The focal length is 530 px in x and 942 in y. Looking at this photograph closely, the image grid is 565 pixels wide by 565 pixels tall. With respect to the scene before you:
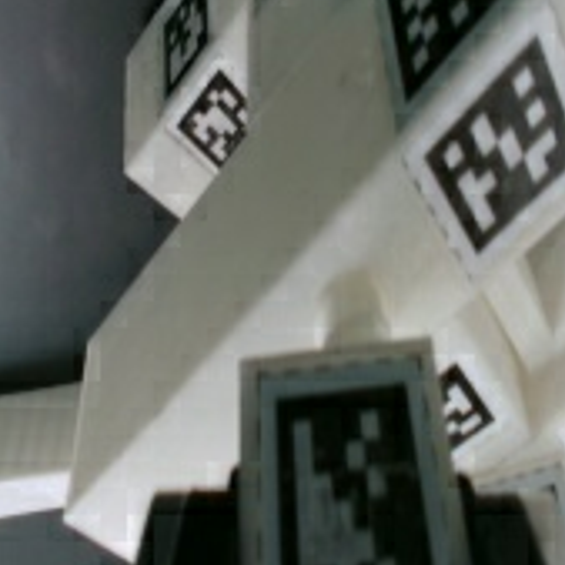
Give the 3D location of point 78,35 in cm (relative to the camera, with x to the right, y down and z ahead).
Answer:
(-7.4, -5.1, 19.6)

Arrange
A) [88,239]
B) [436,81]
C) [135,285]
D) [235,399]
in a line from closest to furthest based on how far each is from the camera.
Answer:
[436,81]
[235,399]
[135,285]
[88,239]

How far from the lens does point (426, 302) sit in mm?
102

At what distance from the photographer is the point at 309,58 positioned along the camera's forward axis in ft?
0.359

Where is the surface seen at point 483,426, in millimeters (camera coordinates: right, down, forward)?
(48, 19, 125)

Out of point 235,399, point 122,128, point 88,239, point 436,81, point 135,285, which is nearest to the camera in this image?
point 436,81

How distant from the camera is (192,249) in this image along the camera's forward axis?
12.2 cm

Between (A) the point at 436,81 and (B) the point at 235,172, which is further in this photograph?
(B) the point at 235,172

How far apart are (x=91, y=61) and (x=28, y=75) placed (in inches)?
0.95

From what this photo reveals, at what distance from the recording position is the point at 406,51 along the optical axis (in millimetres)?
90

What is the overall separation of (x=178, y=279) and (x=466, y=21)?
0.071m

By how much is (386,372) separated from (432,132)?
0.080ft

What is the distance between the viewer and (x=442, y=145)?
8.5 cm

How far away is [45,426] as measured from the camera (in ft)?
0.948

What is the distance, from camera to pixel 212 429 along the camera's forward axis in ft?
0.384

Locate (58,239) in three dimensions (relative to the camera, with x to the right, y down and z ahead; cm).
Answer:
(-10.0, -1.1, 24.4)

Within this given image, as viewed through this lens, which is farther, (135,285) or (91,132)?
(91,132)

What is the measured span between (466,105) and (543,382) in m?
0.065

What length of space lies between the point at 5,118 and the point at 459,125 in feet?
0.621

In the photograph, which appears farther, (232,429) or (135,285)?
(135,285)

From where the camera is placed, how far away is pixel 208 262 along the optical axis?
116 millimetres

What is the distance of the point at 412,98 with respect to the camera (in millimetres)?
86

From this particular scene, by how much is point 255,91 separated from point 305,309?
0.037 m
